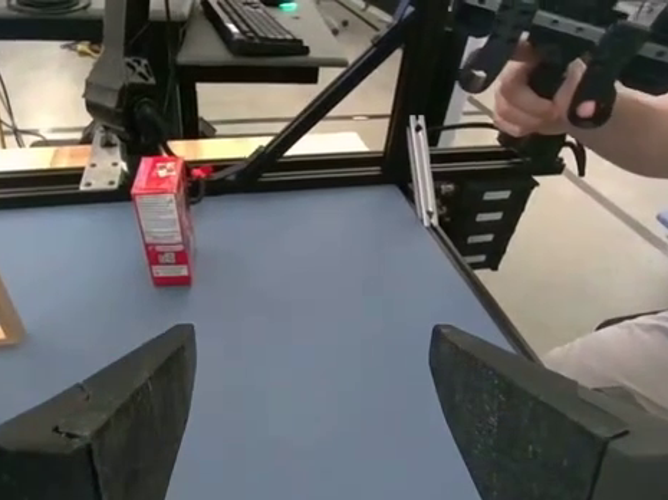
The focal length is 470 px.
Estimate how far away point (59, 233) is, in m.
0.570
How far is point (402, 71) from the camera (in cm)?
59.9
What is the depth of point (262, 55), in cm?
95.7
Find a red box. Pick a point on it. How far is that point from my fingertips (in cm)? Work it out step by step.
Where the fingertips would meet: pixel (315, 344), depth ≈ 11.0 cm
Red box: pixel (158, 188), depth ≈ 43.0 cm
Forward = object depth − fingertip depth = 43.0 − 11.0 = 32.0 cm
Right of the fingertips ≈ -11.5 cm
Down from the fingertips ≈ -8.8 cm
Straight-line distance = √(forward² + right² + down²) = √(32.0² + (-11.5)² + (-8.8)²) = 35.1 cm
